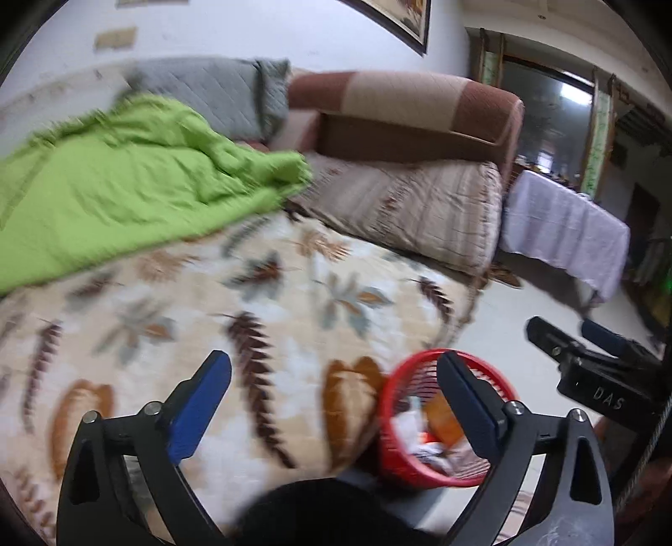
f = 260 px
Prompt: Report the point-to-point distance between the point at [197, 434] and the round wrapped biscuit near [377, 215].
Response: round wrapped biscuit not found

Prompt: Locate the basket and estimate the distance from the camera (centimetres).
Response: [403, 377], 32.3 centimetres

